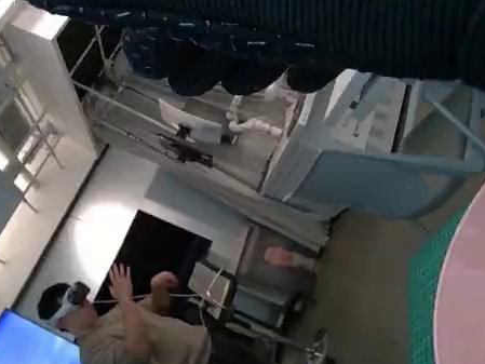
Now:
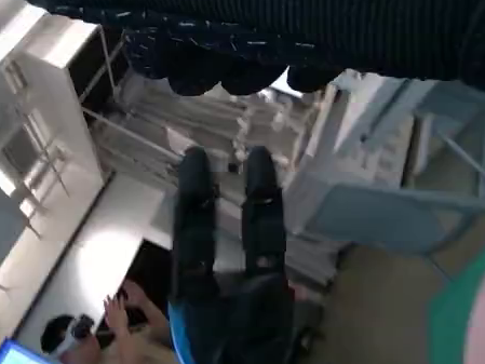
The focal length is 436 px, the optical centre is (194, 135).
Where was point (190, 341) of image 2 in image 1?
moved
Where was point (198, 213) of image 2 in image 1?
moved
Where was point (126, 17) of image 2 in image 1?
on the gripper
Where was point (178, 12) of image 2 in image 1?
on the gripper
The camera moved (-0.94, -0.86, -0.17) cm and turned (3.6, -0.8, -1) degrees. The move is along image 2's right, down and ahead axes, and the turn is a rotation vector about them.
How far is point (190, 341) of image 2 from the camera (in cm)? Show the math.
In image 1: it moved, so can't triangulate
Depth by eye ≈ 17.7 cm
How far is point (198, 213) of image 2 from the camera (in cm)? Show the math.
In image 1: it moved, so can't triangulate
Depth by eye ≈ 18.5 cm
